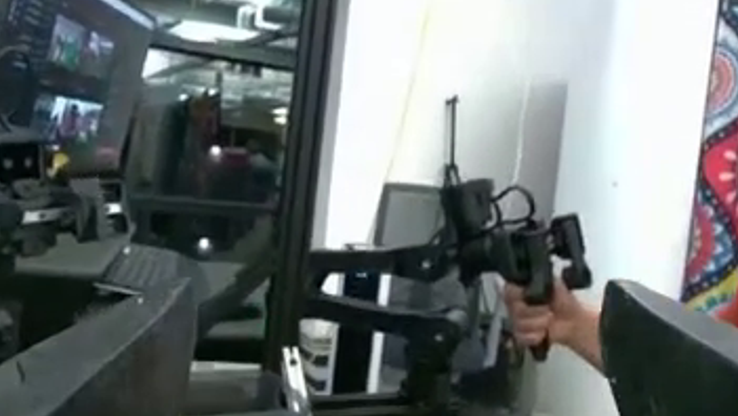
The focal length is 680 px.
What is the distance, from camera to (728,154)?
85.95 inches

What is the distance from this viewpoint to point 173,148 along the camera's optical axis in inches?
138.24

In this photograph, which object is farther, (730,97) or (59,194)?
(730,97)

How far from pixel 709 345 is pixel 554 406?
358.9 cm

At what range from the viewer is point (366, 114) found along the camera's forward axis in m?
3.691

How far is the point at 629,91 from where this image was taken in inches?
131.28

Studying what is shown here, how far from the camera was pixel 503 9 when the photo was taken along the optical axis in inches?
146.69

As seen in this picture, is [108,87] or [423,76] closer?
[108,87]

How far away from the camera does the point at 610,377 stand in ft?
0.346

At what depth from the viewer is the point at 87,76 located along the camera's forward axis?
1.252 meters

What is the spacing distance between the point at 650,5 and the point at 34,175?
10.774ft

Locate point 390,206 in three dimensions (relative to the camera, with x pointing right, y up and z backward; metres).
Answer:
(0.086, 0.005, -2.946)

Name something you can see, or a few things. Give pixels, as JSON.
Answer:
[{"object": "black handle", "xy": [533, 261]}]

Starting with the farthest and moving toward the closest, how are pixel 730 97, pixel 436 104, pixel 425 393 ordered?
1. pixel 436 104
2. pixel 730 97
3. pixel 425 393

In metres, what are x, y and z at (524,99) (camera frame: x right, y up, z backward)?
(0.841, 0.591, -3.736)

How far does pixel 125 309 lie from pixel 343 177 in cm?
354.7

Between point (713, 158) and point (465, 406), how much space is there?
1.718m

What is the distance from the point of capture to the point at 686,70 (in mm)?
3235
